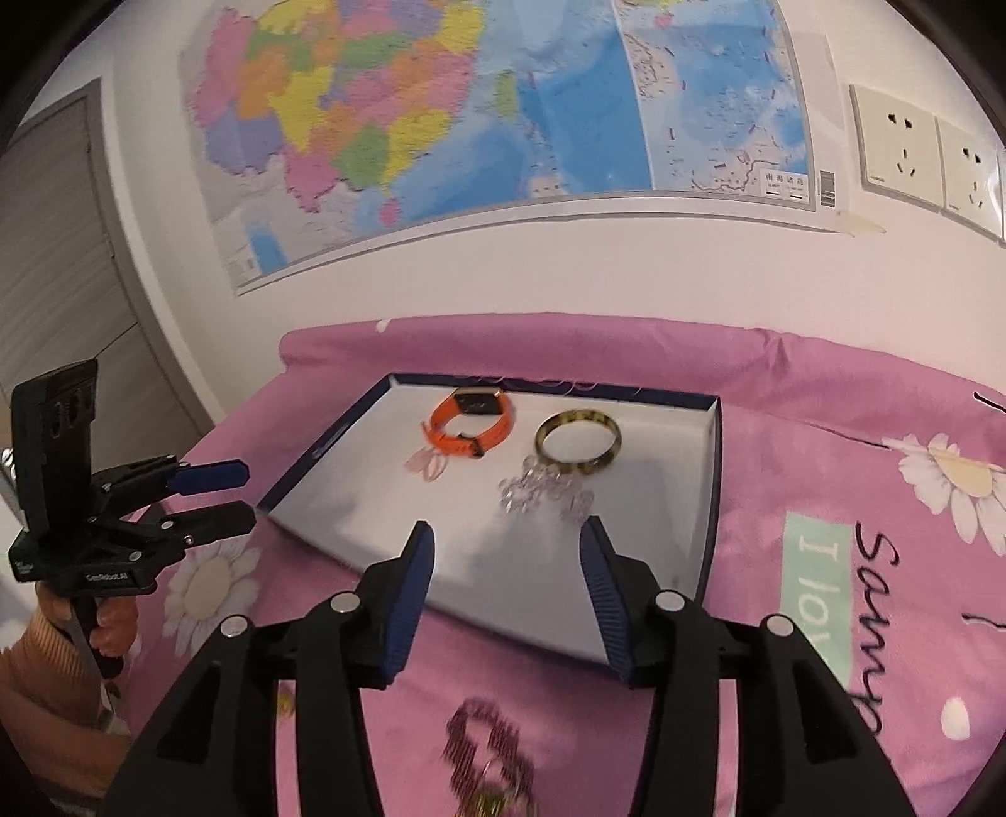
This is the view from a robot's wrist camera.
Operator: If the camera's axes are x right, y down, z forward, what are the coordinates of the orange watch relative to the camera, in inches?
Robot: (-0.9, -1.1, 12.4)
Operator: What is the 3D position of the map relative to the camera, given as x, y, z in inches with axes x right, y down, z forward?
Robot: (-7.1, -13.8, 11.8)
